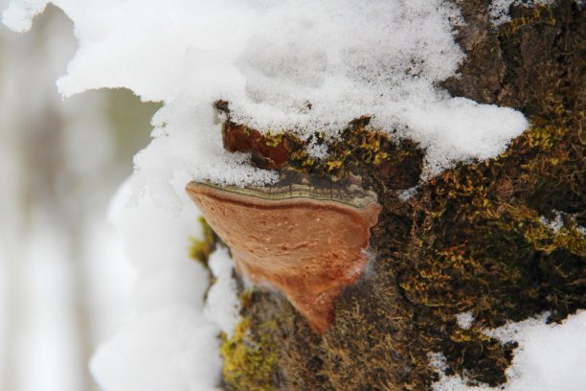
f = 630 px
depth at the orange-brown fungus cap at pixel 294,238 = 27.4 cm.
